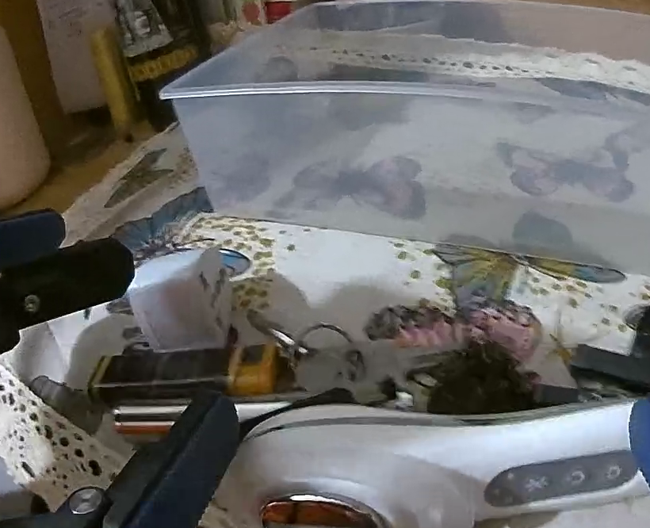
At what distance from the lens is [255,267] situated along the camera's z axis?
21.9 cm

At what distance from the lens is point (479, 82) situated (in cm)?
32.8

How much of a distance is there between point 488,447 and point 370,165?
0.396 feet

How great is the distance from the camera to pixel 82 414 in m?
0.173

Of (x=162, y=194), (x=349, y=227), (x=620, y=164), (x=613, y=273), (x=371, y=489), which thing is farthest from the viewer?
(x=162, y=194)

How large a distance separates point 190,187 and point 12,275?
0.594 feet

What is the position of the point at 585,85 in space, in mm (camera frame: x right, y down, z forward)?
(169, -123, 278)

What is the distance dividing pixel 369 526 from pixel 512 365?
0.062 meters

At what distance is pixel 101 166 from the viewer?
0.372 meters

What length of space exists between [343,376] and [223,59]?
0.572 feet

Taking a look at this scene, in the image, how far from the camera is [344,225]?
8.60 inches

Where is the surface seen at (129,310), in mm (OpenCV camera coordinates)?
(-92, 21, 215)

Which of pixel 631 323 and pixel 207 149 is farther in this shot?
pixel 207 149

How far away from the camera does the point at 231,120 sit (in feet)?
0.667

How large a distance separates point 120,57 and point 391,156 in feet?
1.118

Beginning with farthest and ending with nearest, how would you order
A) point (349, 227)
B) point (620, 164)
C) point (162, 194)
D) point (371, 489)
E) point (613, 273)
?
point (162, 194) > point (349, 227) > point (613, 273) > point (620, 164) > point (371, 489)

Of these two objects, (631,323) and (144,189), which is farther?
(144,189)

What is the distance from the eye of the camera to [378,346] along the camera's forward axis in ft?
0.555

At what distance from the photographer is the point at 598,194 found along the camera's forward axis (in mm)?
153

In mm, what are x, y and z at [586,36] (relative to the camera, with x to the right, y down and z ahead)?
(151, -140, 240)

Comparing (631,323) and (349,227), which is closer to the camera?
(631,323)

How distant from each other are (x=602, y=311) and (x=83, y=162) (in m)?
0.413

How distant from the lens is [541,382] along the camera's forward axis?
0.145m
